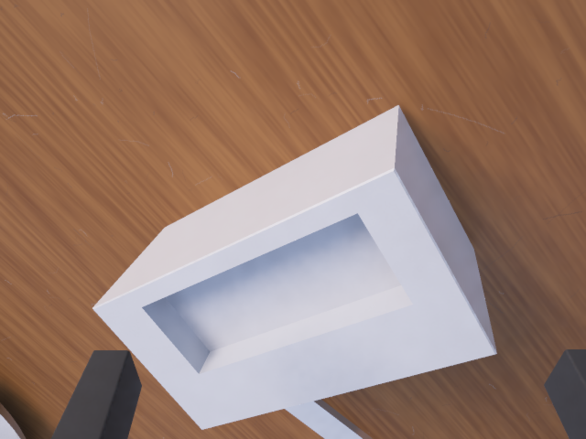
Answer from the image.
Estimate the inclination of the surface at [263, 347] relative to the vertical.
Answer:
0°.
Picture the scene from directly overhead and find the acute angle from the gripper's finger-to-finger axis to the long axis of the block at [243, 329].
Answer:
33°.
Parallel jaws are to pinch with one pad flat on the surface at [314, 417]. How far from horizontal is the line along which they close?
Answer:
90°.
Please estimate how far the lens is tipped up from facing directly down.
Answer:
32°.
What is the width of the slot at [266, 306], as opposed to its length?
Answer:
35 mm.
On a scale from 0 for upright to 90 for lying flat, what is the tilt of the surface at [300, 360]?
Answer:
90°.
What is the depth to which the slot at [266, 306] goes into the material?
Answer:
12 mm.
